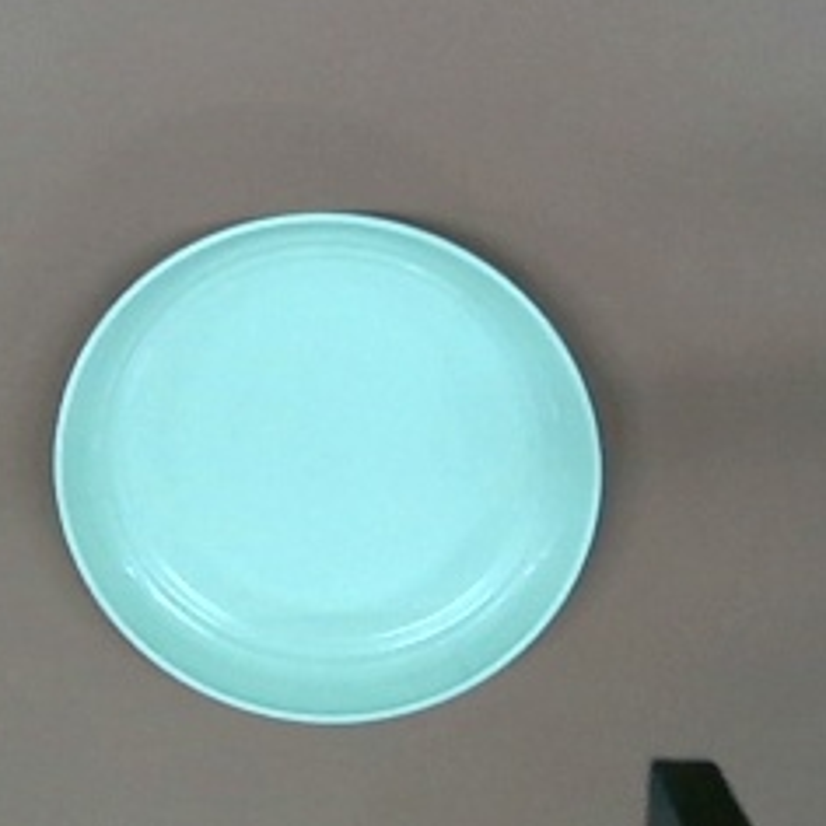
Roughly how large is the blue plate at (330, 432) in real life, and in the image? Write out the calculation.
Real size ≈ 20.1 cm
Opposite edges: (57, 469), (600, 469)
Apparent size = 600 − 57 = 543 px
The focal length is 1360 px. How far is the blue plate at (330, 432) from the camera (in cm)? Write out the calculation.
Distance from the camera = focal length × real size ÷ apparent size = 1360 × 20.1 ÷ 543 = 50.3 cm
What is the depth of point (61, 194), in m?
0.50
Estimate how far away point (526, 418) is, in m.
0.50
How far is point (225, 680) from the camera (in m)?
0.53
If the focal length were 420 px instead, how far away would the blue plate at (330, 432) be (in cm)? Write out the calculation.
Distance from the camera = focal length × real size ÷ apparent size = 420 × 20.1 ÷ 543 = 15.5 cm
